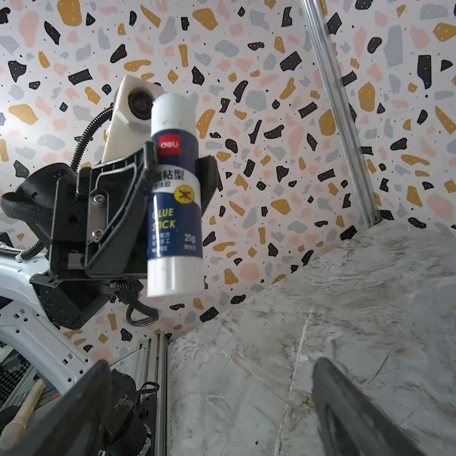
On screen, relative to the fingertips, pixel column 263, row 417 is lower.
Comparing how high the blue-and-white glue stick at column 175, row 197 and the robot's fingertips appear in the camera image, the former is higher.
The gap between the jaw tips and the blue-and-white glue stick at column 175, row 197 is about 0.067 m.
